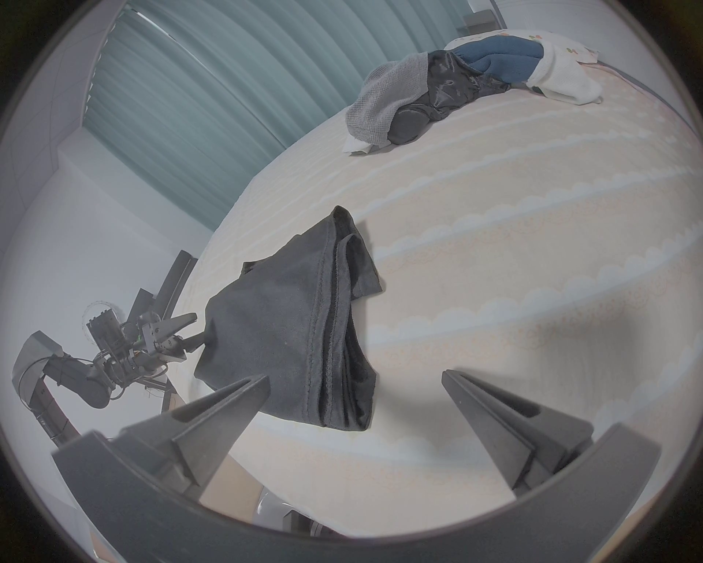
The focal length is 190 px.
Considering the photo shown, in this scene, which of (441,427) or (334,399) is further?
(334,399)

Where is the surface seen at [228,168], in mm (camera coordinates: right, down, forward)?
(-1175, -1081, 1447)

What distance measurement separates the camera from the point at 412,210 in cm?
17.8

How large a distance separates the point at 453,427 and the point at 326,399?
0.082 m

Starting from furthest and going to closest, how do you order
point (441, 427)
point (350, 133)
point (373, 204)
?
point (350, 133), point (373, 204), point (441, 427)

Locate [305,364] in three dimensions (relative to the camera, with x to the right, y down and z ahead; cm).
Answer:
(-3.4, 6.1, 13.1)

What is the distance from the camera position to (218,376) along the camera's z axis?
198mm

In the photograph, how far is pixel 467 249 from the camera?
12.8 cm

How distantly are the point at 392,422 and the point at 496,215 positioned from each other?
0.553 feet

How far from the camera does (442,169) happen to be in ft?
0.595

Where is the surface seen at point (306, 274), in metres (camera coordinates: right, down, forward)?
(-0.041, -0.007, 0.170)

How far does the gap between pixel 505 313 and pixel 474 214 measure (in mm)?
86

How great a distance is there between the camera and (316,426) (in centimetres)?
12.5

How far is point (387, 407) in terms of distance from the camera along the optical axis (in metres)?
0.108

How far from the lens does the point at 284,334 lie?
15.5cm

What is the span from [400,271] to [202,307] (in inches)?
21.16

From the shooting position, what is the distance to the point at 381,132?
0.238m

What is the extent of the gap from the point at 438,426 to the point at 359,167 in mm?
344

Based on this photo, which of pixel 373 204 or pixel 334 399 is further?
pixel 373 204

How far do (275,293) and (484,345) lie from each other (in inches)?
7.16

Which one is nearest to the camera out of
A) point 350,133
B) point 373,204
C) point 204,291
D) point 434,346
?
point 434,346

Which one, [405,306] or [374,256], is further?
[374,256]

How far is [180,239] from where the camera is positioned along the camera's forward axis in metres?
1.779
